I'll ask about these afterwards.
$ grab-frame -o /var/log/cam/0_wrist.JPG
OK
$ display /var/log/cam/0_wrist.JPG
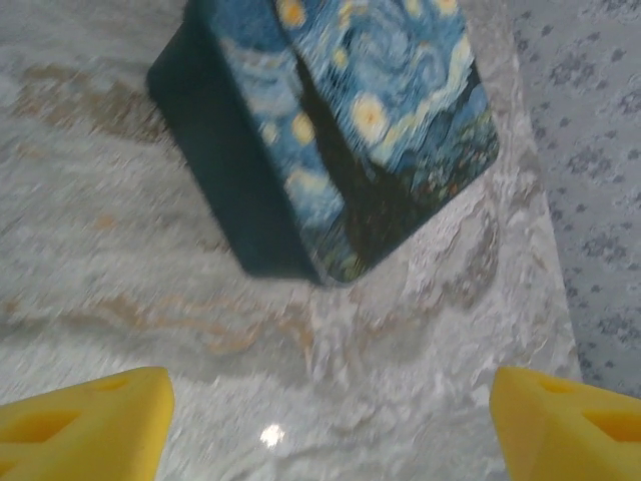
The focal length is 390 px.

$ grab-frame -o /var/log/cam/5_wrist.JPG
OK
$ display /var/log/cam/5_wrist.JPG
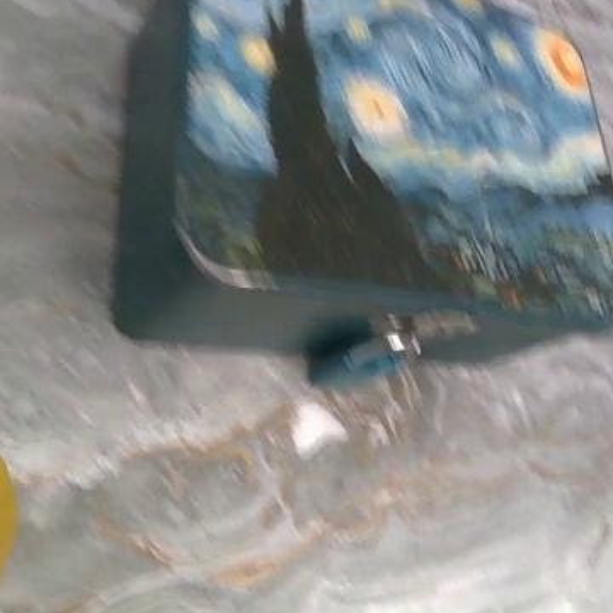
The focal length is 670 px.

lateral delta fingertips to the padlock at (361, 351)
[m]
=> 0.009 m to the right
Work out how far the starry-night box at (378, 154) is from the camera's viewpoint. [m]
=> 0.198 m
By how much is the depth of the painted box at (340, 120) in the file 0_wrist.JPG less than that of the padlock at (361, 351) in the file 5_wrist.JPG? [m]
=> 0.057 m
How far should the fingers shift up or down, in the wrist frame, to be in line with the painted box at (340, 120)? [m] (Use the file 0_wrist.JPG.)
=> 0.044 m up
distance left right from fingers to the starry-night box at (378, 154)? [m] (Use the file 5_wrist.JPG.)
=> 0.013 m to the right
